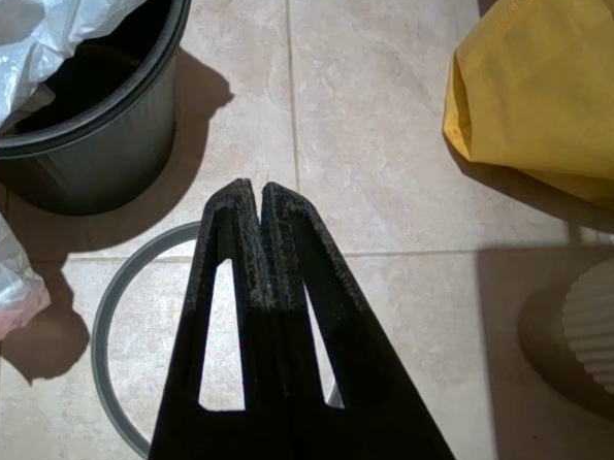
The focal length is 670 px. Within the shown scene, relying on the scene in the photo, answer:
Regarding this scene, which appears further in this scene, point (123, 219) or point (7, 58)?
point (123, 219)

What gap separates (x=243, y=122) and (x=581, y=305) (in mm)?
367

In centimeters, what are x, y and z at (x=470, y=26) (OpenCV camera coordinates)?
(17.8, -22.7, 76.8)

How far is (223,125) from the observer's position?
0.705m

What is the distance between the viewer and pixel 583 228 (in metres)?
0.730

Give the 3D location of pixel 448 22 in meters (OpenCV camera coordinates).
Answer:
(0.154, -0.232, 0.765)

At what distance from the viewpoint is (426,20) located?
763mm

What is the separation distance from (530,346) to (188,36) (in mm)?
478

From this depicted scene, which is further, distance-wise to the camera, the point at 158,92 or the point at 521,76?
the point at 521,76

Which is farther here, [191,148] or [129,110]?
[191,148]

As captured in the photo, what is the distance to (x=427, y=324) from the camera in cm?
68.6

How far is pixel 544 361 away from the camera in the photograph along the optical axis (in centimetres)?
66.1

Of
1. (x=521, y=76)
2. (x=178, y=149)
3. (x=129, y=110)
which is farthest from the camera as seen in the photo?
(x=178, y=149)

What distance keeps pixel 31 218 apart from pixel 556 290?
0.522 m

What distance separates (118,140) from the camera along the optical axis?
48.2cm

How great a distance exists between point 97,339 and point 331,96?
1.174 ft

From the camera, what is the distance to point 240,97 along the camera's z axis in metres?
0.714

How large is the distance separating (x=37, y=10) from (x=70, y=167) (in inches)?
5.11

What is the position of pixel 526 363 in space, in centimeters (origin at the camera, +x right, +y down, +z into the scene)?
(21.4, 13.3, 69.1)

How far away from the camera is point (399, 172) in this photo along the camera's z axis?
2.357 feet

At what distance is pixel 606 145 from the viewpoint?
58.7 centimetres

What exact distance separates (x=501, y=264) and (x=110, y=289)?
39.9 cm

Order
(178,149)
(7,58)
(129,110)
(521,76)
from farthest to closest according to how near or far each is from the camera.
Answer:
(178,149)
(521,76)
(129,110)
(7,58)
